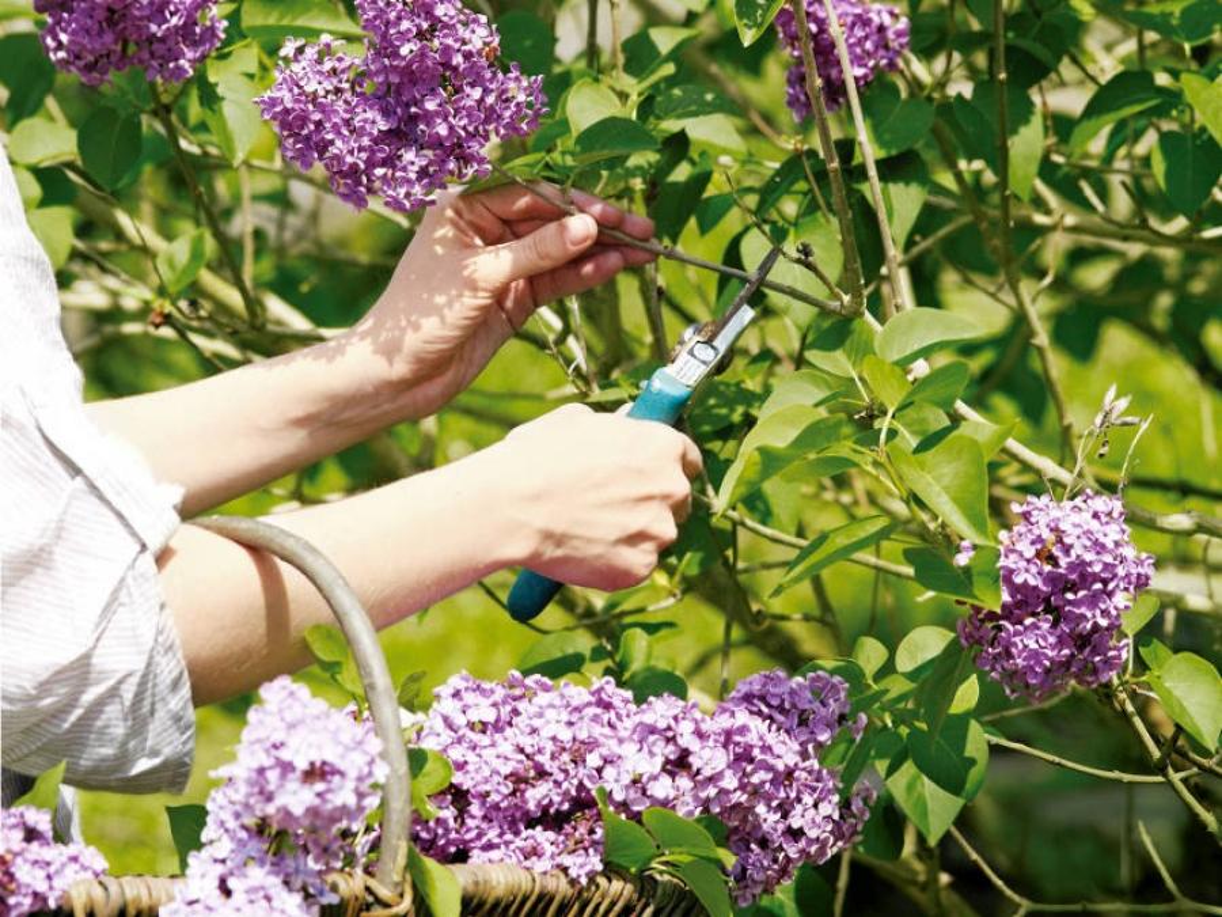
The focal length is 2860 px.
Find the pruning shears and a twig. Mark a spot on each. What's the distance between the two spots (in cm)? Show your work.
Pruning shears: at (663, 405), depth: about 129.2 cm
Twig: at (675, 252), depth: about 131.1 cm
Offset across the image: about 7.1 cm
Depth offset = 131.1 - 129.2 = 1.9 cm
Distance = sqrt(offset across the image^2 + depth offset^2) = sqrt(7.1^2 + 1.9^2) = 7.3 cm
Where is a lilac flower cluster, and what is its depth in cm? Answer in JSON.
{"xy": [638, 768], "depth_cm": 119.2}
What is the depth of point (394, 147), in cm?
126.1
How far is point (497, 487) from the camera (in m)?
1.204
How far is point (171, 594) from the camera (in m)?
1.140
